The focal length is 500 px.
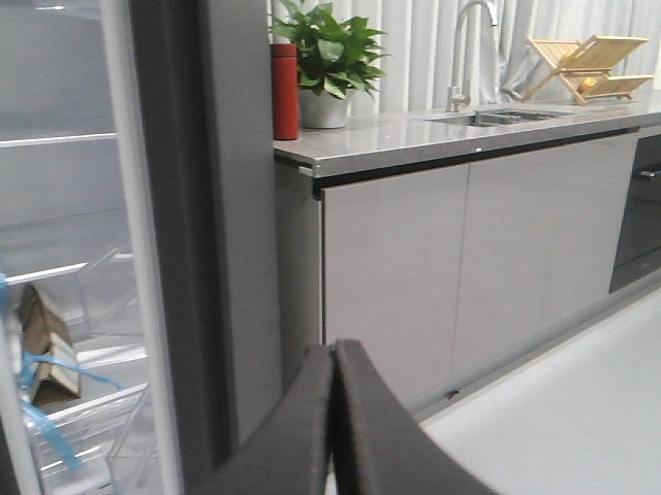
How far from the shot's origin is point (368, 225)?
120.6cm

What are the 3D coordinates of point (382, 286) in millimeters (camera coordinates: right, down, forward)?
(122, 126, 1285)

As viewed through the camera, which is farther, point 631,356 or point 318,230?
point 631,356

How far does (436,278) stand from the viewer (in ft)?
4.657

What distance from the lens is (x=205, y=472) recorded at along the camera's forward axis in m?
0.359

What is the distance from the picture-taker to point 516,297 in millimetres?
1720

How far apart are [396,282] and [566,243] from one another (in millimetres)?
874

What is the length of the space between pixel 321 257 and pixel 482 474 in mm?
730

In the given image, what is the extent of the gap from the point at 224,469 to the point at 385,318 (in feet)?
4.179

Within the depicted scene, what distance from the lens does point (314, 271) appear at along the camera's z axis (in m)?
1.151

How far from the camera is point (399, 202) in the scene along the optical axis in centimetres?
125.1

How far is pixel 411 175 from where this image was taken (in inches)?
49.34

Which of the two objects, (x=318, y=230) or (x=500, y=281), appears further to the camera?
(x=500, y=281)

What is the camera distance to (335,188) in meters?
1.100

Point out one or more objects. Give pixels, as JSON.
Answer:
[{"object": "plant", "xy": [328, 52]}, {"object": "wooden rack", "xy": [584, 56]}, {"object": "red bottle", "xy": [284, 90]}]

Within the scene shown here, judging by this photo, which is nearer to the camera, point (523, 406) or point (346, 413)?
point (346, 413)

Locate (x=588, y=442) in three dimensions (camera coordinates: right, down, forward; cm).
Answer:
(70.7, 57.6, 142.3)

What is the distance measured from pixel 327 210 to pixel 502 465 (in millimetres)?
836
